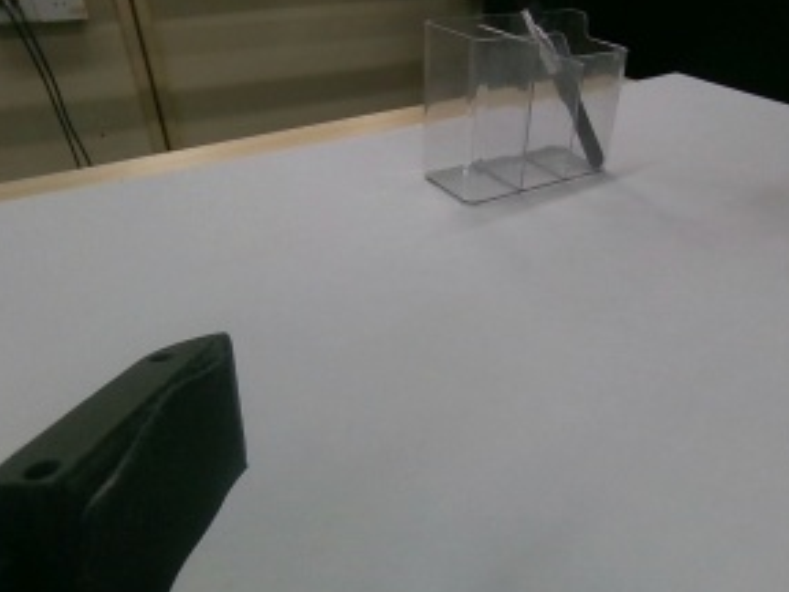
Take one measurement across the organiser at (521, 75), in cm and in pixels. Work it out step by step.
Real size ≈ 13.0 cm
Edges: (425, 111), (616, 100)
Apparent size = √((616 − 425)² + (111 − 100)²) = 191 px
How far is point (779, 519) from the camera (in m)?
0.20
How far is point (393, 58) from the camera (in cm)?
168.4
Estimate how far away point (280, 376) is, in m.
0.24
